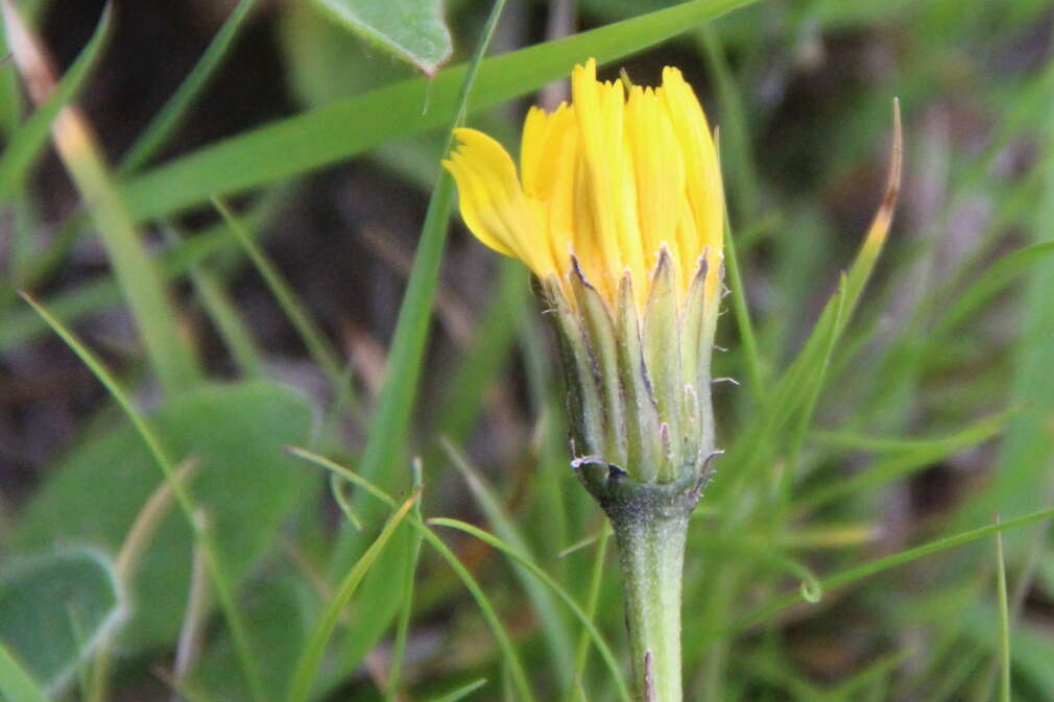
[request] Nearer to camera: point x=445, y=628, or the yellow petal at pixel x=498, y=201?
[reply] yellow petal at pixel x=498, y=201
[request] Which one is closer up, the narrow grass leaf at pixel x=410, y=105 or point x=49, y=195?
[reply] narrow grass leaf at pixel x=410, y=105
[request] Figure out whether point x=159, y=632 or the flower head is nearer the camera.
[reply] flower head
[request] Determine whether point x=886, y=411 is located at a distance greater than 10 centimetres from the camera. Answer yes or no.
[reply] Yes.
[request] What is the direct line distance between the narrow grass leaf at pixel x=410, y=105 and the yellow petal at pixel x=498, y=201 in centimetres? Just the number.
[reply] 1.5
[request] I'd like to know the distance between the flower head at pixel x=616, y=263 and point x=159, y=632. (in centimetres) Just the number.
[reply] 4.4
